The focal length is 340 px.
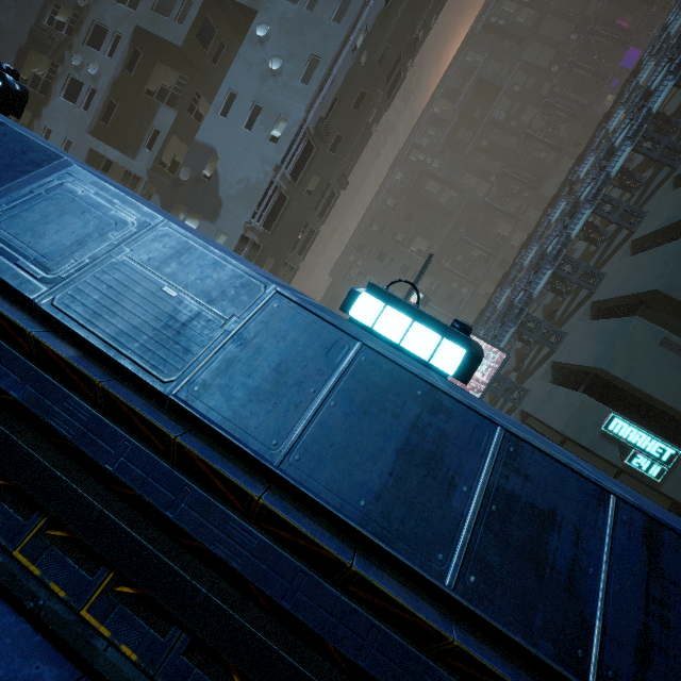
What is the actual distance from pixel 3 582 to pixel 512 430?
292cm

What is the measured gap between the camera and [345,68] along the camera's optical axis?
16.9 meters

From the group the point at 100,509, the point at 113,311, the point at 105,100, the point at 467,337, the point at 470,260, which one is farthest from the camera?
the point at 470,260

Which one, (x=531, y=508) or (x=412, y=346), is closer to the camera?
(x=531, y=508)

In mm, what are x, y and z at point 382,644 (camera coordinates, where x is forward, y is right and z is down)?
(1525, 188, 1361)

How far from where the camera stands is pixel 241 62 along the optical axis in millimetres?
16359

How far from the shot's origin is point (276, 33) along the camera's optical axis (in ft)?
52.6

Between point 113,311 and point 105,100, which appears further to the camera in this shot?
point 105,100

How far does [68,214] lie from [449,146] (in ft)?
156

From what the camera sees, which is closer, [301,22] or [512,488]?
[512,488]

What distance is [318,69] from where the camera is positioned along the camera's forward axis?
51.4 ft

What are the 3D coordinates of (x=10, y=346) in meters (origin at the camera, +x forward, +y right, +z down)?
(1.94, -1.88, 0.03)

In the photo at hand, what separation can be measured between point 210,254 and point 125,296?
57 cm

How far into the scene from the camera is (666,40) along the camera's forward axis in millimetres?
19516

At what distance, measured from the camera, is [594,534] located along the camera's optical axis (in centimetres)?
173

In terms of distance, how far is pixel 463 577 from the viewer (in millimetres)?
1544

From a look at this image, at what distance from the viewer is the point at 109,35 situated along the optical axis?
17.7 m

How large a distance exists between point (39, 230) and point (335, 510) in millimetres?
2469

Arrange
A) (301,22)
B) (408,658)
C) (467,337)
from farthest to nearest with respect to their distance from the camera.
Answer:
(301,22) > (467,337) > (408,658)

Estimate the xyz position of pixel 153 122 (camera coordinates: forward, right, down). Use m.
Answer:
(18.95, -10.39, -12.11)

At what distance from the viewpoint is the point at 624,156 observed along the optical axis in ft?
48.0

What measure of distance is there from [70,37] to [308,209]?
1496 cm

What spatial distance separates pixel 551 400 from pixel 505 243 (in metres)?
27.7
